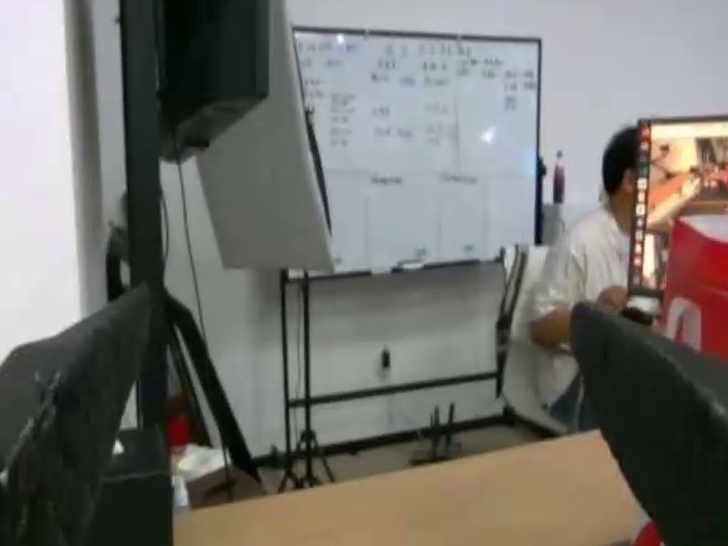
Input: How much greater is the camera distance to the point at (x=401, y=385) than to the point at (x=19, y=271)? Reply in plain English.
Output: 267 centimeters.
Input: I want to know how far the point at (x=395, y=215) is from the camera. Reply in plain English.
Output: Approximately 313 centimeters.
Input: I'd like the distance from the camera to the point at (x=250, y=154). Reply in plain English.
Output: 174 centimeters from the camera.
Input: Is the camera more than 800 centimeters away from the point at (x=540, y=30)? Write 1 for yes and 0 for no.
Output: 0
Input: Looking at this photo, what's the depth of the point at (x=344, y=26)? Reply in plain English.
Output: Maybe 308 centimeters.
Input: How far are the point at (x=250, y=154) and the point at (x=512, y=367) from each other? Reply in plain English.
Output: I get 127 centimeters.
